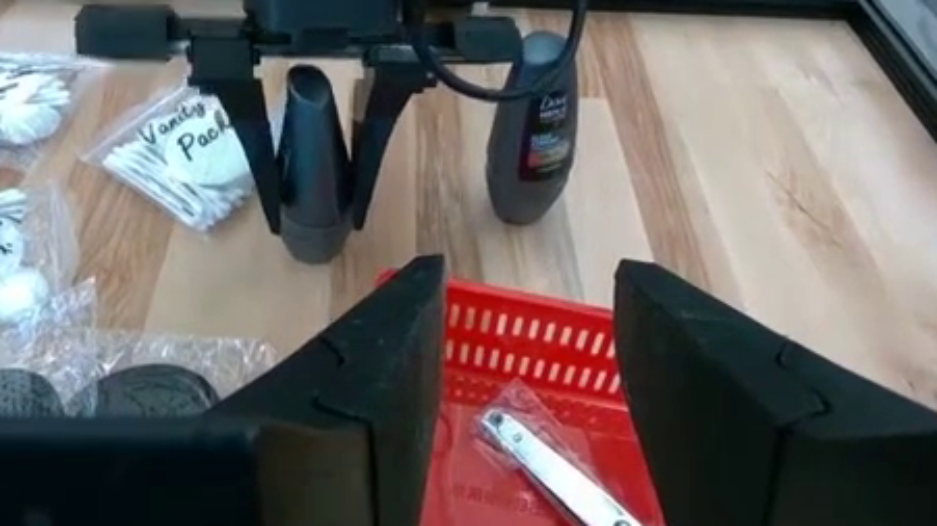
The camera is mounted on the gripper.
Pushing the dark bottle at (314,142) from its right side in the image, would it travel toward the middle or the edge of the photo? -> the edge
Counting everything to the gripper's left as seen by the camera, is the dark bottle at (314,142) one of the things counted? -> yes
